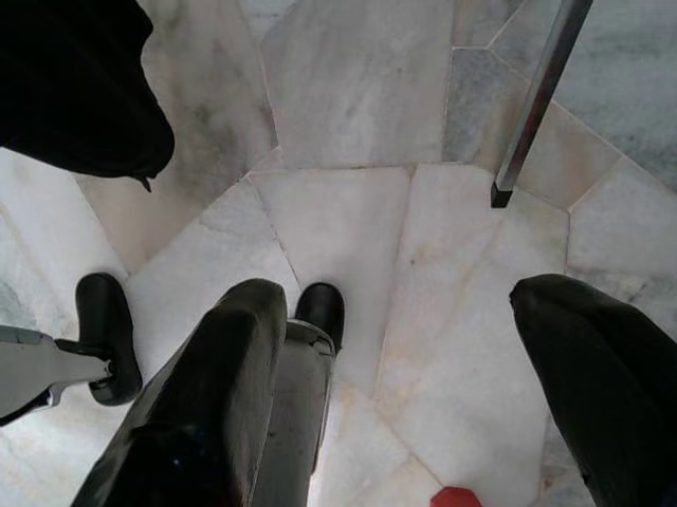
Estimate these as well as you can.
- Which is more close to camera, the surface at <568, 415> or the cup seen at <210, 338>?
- I don't see any cup in this image.
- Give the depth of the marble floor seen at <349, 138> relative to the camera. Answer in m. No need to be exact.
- 0.63 meters
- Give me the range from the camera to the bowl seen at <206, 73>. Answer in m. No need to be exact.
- I can't find the bowl in this picture.
